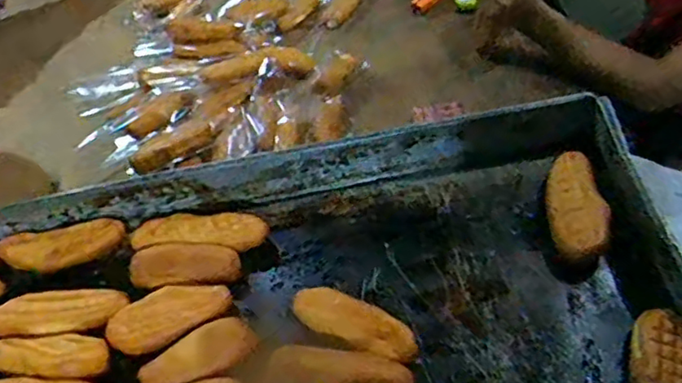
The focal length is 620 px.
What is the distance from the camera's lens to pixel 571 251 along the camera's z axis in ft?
1.927

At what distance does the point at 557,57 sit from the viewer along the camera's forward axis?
106.2cm

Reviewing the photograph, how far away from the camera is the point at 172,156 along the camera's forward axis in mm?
939

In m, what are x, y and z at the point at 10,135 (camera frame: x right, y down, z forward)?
(-0.561, -0.095, 1.059)

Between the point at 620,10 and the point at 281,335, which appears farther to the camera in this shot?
the point at 620,10

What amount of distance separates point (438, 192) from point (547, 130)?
0.572ft

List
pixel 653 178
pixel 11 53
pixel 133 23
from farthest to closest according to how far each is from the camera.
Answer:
pixel 11 53
pixel 133 23
pixel 653 178

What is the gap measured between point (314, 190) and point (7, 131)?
2.177 feet

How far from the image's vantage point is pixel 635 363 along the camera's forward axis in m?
0.505

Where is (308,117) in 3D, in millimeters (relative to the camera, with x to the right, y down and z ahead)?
(-54, -121, 1020)

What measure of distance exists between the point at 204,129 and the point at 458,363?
0.572 meters

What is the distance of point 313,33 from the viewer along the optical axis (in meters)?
1.183

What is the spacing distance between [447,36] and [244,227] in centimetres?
70.7

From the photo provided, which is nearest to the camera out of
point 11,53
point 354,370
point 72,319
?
point 354,370

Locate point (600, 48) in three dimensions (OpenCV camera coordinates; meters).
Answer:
(0.432, -0.238, 1.029)

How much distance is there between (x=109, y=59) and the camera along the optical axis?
3.713 feet

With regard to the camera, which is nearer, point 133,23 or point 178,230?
point 178,230

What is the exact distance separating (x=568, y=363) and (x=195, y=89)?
724 mm

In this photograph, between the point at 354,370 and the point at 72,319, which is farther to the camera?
the point at 72,319

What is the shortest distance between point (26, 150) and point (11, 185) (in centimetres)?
8.3

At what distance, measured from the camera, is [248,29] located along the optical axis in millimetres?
1138

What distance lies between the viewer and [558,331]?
1.842ft

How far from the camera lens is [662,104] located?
1.072m
